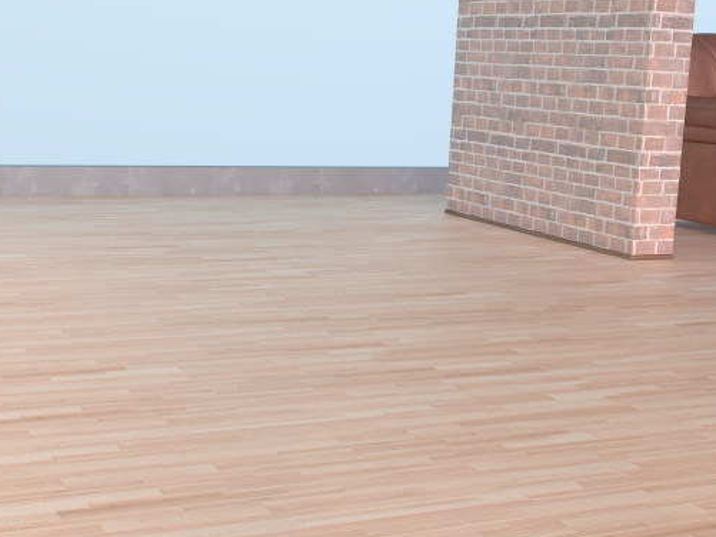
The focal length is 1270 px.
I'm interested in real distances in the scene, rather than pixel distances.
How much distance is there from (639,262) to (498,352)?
182cm

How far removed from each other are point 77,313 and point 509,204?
268 centimetres

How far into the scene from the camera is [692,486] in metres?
2.28

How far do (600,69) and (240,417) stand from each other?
300cm

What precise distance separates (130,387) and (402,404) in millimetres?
588

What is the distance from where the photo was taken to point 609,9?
16.4 feet

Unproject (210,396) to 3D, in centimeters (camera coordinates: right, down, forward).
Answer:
(-31, 27, 270)

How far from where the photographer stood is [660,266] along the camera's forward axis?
4823mm

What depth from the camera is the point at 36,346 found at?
10.0 feet

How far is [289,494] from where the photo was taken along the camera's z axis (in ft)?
6.95

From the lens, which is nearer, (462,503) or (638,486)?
(462,503)

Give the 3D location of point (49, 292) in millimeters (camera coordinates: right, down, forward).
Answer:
(-916, 70, 3735)

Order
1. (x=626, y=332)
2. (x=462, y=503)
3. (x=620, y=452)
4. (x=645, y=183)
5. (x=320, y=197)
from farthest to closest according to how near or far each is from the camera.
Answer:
1. (x=320, y=197)
2. (x=645, y=183)
3. (x=626, y=332)
4. (x=620, y=452)
5. (x=462, y=503)

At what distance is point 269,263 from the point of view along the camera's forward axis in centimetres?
444

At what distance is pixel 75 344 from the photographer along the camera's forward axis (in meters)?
3.10

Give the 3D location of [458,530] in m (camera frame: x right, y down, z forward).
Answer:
(0.16, 0.41, 2.00)

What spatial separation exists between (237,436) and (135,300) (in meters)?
1.34

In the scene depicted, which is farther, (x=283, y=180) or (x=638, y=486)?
(x=283, y=180)

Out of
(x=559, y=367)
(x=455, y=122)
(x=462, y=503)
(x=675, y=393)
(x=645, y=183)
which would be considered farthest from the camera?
(x=455, y=122)

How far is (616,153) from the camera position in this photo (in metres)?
5.00

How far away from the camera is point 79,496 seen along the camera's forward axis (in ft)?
6.75

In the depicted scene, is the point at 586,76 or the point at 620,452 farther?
the point at 586,76

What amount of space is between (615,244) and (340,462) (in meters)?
2.95
